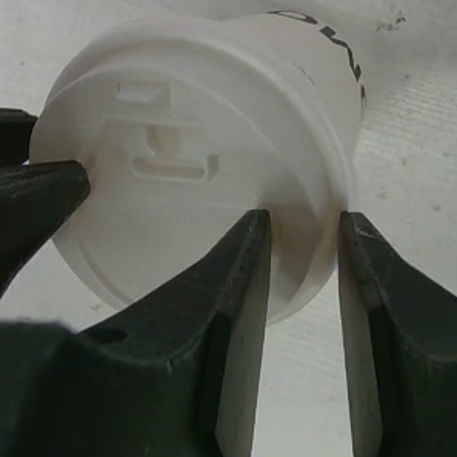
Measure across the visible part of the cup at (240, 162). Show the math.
Actual size ≈ 8.1 cm
Endpoints: (30, 142), (354, 174)
Size in the image = sqrt((354 - 30)^2 + (174 - 142)^2) = 326 px
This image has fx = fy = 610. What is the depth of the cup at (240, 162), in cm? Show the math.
Depth = focal length * actual size / size in the image = 610 * 8.1 / 326 = 15.2 cm
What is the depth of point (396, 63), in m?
0.245
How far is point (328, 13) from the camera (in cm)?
24.4
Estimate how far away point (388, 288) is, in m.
0.093
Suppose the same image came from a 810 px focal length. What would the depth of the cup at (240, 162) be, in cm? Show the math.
Depth = focal length * actual size / size in the image = 810 * 8.1 / 326 = 20.1 cm
